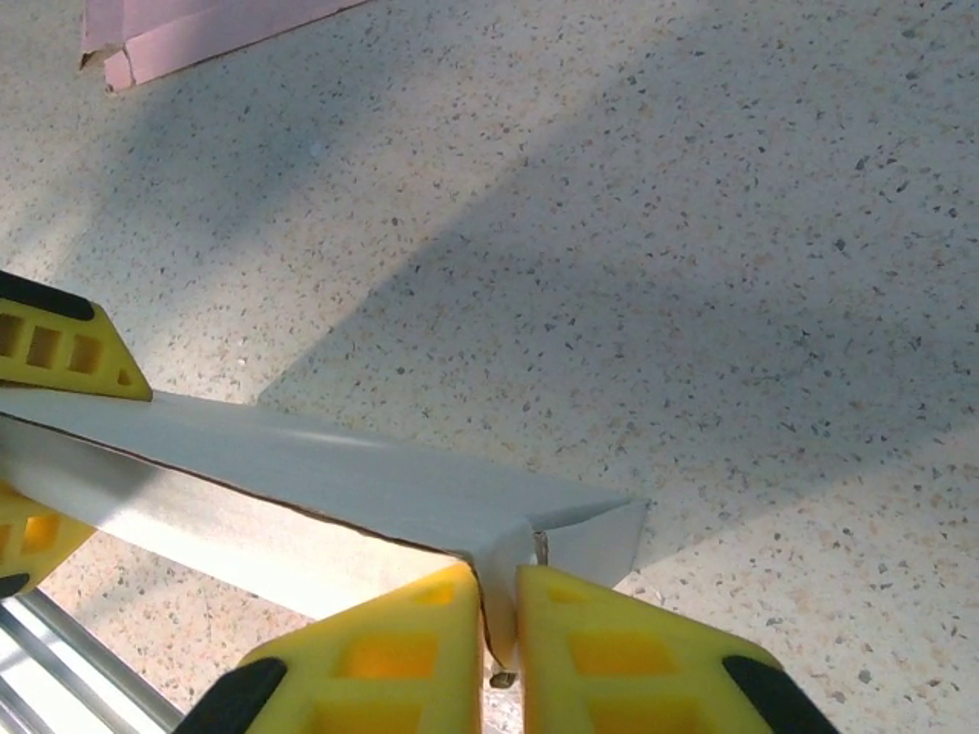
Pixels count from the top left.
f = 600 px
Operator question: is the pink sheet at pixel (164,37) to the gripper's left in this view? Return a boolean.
True
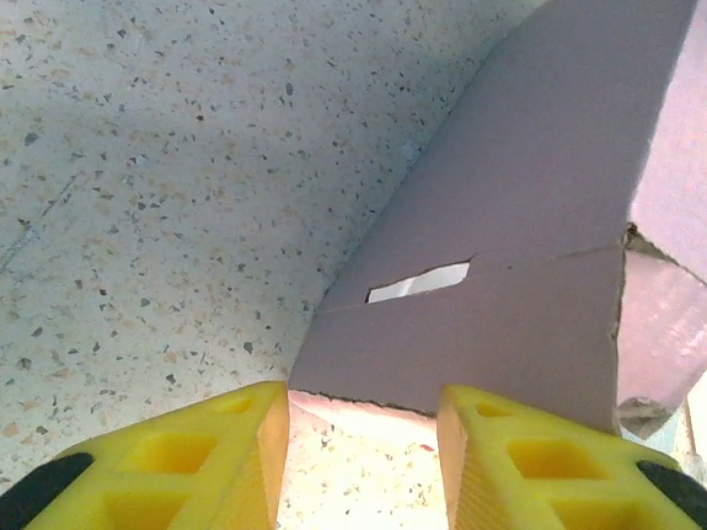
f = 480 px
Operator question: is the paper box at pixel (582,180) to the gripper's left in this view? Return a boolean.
False
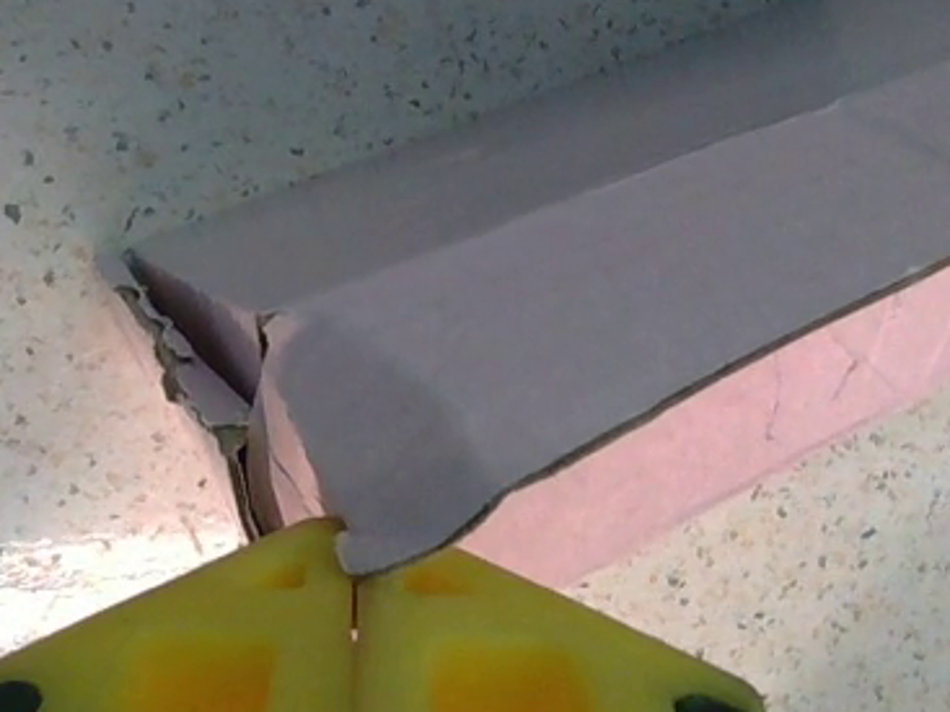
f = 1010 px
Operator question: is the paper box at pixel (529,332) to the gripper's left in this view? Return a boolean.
False
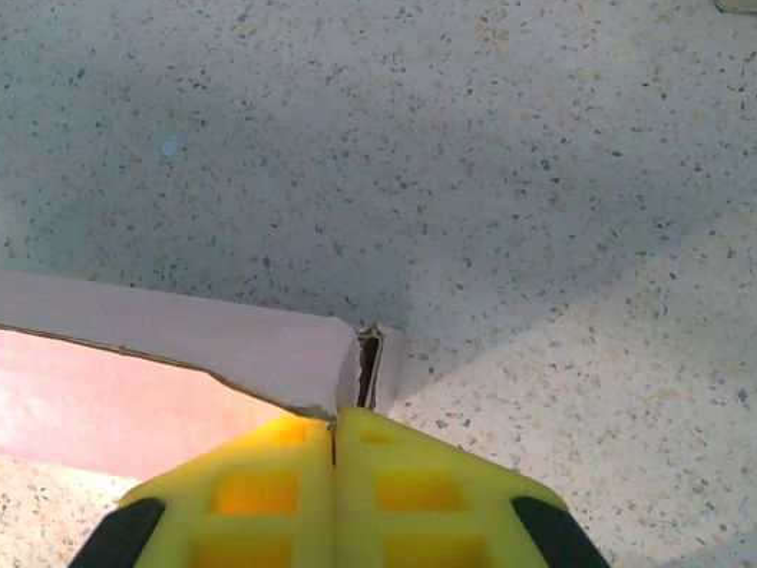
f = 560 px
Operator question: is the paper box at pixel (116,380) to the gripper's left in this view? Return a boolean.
True
